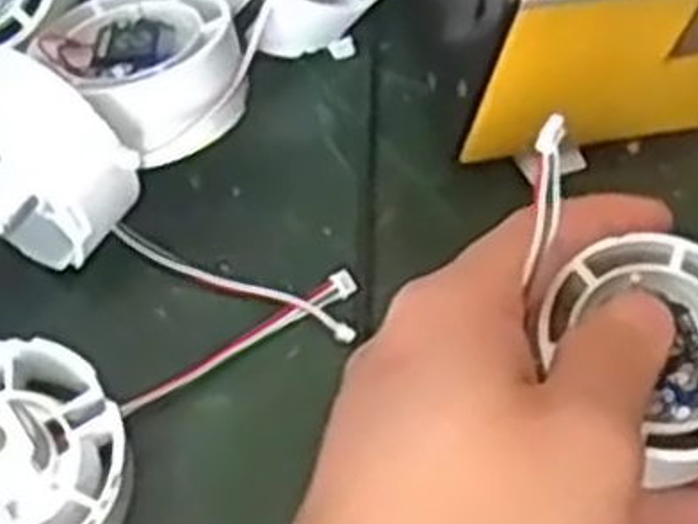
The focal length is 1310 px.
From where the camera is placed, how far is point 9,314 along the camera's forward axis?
1.063 feet

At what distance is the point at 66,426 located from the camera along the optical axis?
298mm

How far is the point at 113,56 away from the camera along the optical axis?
325 millimetres

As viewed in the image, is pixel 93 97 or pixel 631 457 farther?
pixel 93 97

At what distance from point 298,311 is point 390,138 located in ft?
0.197

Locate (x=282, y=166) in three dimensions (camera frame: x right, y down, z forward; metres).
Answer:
(-0.018, -0.026, 0.354)

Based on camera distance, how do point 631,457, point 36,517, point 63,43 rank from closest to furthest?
point 631,457 < point 36,517 < point 63,43

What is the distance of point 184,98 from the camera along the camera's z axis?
31.9 centimetres

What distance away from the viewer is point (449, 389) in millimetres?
246

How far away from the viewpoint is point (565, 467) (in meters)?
0.238

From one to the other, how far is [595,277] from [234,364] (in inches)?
3.55

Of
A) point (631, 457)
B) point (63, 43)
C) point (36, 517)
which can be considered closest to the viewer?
point (631, 457)

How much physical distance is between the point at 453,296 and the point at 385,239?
8.0 cm

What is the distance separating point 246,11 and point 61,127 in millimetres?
65

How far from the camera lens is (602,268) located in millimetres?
304

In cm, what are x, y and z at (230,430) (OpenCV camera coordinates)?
(-2.9, 4.1, 32.0)

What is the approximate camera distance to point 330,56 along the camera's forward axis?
0.368 m

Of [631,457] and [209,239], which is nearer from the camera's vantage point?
[631,457]

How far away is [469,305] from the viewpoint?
26.5 cm

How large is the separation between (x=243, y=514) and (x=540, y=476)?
0.101m

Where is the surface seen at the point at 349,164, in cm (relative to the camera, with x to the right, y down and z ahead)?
(0.0, -2.6, 35.4)

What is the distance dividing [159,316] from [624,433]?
13.2 cm

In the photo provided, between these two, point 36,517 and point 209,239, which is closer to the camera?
point 36,517
